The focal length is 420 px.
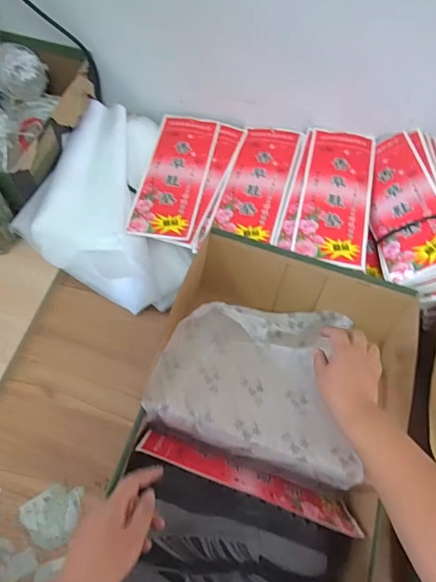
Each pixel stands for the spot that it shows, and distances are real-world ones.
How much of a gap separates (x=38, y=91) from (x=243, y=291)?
1.901ft

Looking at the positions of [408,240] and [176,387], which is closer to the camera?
[176,387]

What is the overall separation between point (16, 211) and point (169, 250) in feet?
0.894

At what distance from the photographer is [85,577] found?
37.8cm

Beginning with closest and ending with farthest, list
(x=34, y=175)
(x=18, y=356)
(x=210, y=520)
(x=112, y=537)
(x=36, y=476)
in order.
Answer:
1. (x=112, y=537)
2. (x=210, y=520)
3. (x=36, y=476)
4. (x=18, y=356)
5. (x=34, y=175)

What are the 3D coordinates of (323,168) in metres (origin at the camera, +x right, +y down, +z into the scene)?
(0.192, -0.224, 0.769)

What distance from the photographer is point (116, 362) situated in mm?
705

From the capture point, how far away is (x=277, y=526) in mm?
512

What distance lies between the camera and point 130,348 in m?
0.715

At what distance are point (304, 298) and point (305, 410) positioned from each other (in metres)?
0.184

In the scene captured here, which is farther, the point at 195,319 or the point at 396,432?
the point at 195,319

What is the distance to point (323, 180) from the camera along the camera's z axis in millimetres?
756

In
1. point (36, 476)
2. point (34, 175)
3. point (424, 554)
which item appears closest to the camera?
point (424, 554)

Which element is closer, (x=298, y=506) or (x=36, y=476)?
(x=298, y=506)

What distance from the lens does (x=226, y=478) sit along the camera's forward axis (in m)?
0.547

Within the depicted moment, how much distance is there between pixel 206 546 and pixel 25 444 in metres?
0.310

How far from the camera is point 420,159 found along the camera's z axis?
728 millimetres

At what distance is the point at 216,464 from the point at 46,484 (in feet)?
0.838

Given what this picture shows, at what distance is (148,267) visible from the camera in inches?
28.60

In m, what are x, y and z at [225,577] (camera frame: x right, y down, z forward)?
(0.010, 0.344, 0.506)

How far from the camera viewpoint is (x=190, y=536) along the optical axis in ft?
1.696

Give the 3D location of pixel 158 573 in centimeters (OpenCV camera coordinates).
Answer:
(-7.0, 33.3, 49.7)

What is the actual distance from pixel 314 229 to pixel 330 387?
1.000ft
